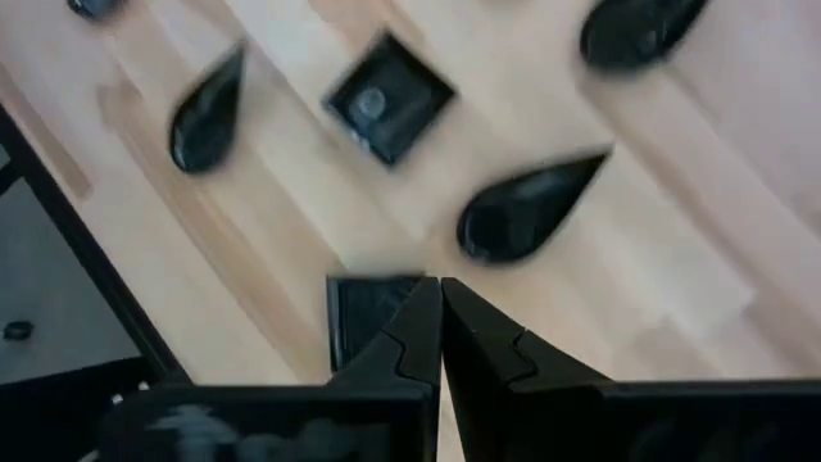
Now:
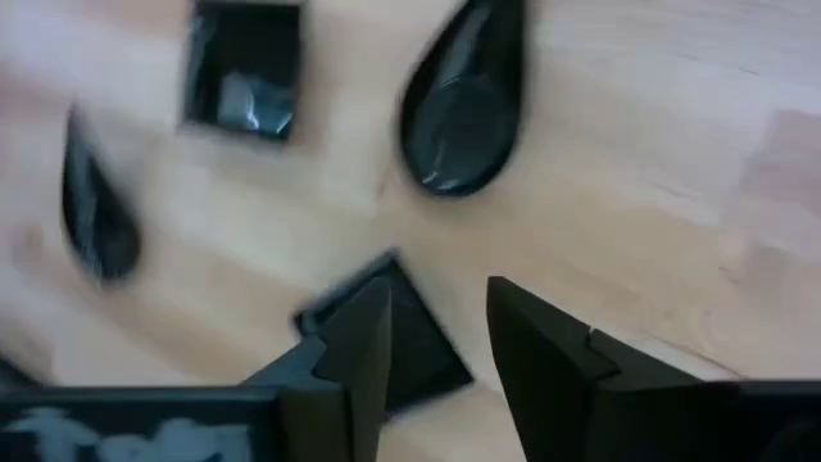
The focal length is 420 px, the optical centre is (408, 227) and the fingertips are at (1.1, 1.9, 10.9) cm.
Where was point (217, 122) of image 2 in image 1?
[347, 117]
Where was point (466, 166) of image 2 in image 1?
[494, 251]
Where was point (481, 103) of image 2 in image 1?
[525, 222]
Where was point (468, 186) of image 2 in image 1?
[490, 264]
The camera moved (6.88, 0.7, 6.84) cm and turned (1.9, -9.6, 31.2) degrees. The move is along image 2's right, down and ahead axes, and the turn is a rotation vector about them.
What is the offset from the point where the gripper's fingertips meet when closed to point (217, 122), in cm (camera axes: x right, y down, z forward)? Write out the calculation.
Same point in image 1: (347, 117)
Lens distortion: small
Without the rotation = (347, 117) rotated by (-1.9, 9.6, -31.2) degrees = (372, 161)
Disparity in x = 372 - 217 = 155 px
Pixels from centre = 372 - 408 = -36 px
Depth = (focal length · move right - pixels from centre · move ahead) / disparity = (420 · 6.88 - (-36) · 6.84) / 155 = (2889.6 - (-246.24)) / 155 = 3135.84 / 155 = 20.2 cm
Right of the camera = (x - centre x) · depth / focal length = (217 - 408) · 20.2 / 420 = -9.2 cm
Down from the camera = (y - centre y) · depth / focal length = (122 - 227) · 20.2 / 420 = -5.0 cm
From the fingertips = (right, down, depth) - fingertips = (-9.2, -5.0, 20.2) - (1.1, 1.9, 10.9) = (-10.3, -6.9, 9.3) cm
Between the fingers? no
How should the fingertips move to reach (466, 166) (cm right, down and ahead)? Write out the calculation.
Same point in image 1: (494, 251)
Lens distortion: small
Without the rotation = (494, 251) rotated by (-1.9, 9.6, -31.2) degrees = (571, 196)
Disparity in x = 571 - 466 = 105 px
Pixels from centre = 571 - 408 = 163 px
Depth = (focal length · move right - pixels from centre · move ahead) / disparity = (420 · 6.88 - 163 · 6.84) / 105 = (2889.6 - 1114.92) / 105 = 1774.68 / 105 = 16.9 cm
Right of the camera = (x - centre x) · depth / focal length = (466 - 408) · 16.9 / 420 = 2.3 cm
Down from the camera = (y - centre y) · depth / focal length = (166 - 227) · 16.9 / 420 = -2.5 cm
From the fingertips = (right, down, depth) - fingertips = (2.3, -2.5, 16.9) - (1.1, 1.9, 10.9) = (1.2, -4.4, 6.0) cm
Between the fingers? no
